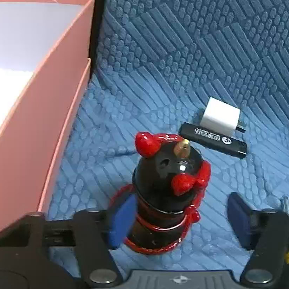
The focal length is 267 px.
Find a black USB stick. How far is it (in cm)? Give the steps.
Position in the image: (213, 139)
Opposite edges: (179, 128), (248, 152)
Size in the image = sqrt((248 - 179)**2 + (152 - 128)**2) = 73 px
Actual size ~ 8.8 cm
Distance from the camera = focal length * actual size / size in the image = 267 * 8.8 / 73 = 32.2 cm
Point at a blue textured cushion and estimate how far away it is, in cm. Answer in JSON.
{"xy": [218, 21], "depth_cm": 30.0}
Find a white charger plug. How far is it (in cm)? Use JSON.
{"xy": [221, 118], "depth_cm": 32.1}
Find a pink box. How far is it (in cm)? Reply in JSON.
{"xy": [56, 113], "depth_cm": 20.2}
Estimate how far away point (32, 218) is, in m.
0.087
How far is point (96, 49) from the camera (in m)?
0.314
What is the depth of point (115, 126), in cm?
29.5
